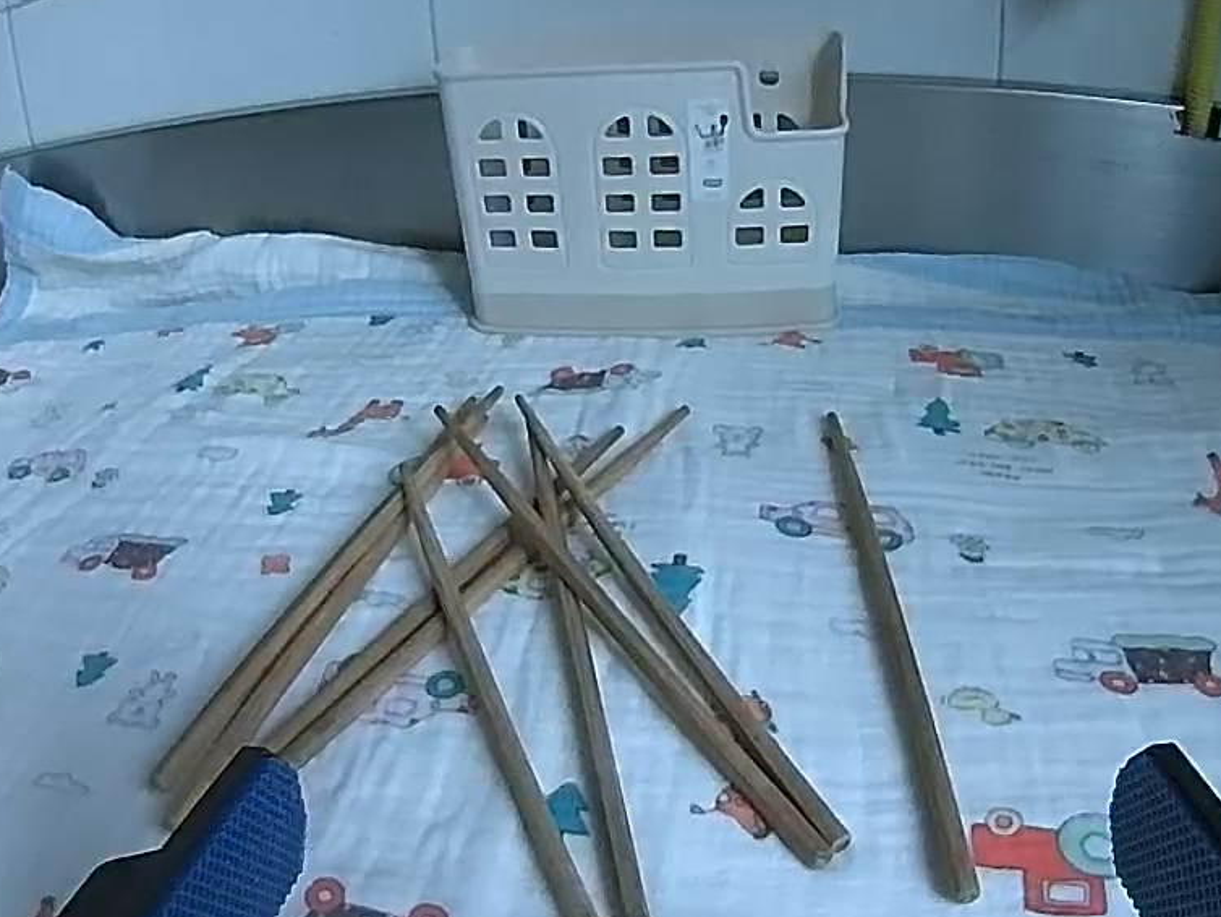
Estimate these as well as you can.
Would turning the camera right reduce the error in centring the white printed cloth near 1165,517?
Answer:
yes
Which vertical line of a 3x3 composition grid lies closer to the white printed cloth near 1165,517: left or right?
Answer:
right
